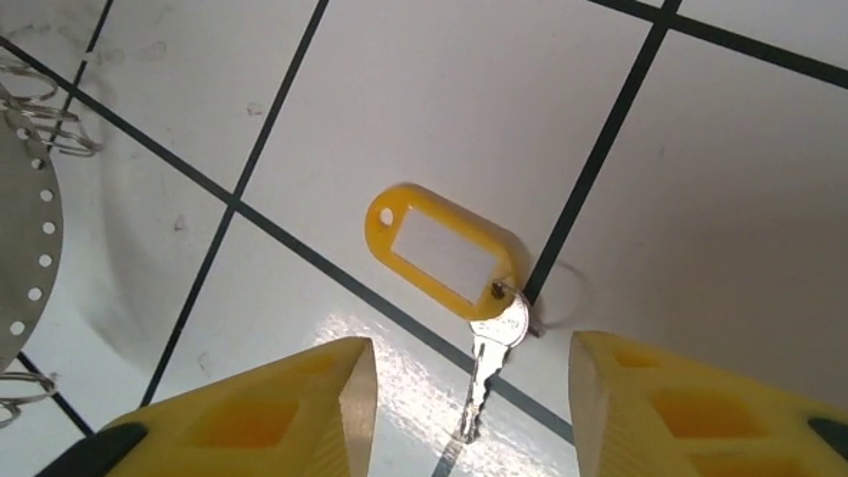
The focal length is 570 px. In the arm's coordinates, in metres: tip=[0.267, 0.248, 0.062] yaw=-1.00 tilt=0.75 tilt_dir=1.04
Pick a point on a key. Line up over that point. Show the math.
Key: pixel (488, 358)
Where the gripper would land: (551, 330)
Gap right in the image ≈ -0.017 m
Gap up in the image ≈ -0.007 m
Image right, in the arm's axes = (cos(yaw), sin(yaw)) = (cos(-1.00), sin(-1.00)) = (0.540, -0.841)
Image up, in the arm's axes = (-sin(yaw), cos(yaw)) = (0.841, 0.540)
Move = gap right × image right + gap up × image up = -0.017 × (0.540, -0.841) + (-0.007) × (0.841, 0.540) = (-0.015, 0.011) m
Target = tip + move = (0.267, 0.248) + (-0.015, 0.011) = (0.252, 0.259) m
Distance to move = √((-0.015)² + 0.011²) = 0.019 m
Already lined up (within 0.02 m)? 0.019 < 0.02, so yes
